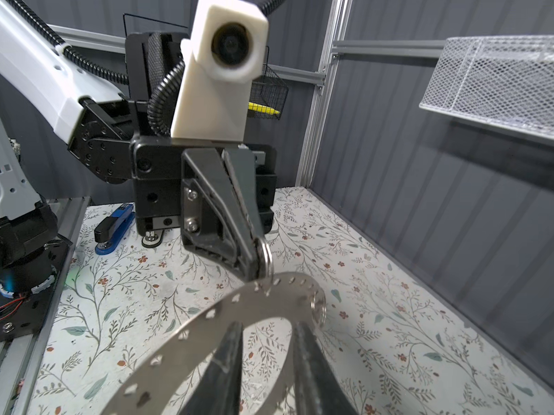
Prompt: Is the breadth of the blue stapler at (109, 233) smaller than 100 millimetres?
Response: Yes.

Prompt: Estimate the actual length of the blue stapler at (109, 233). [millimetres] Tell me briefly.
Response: around 134 millimetres

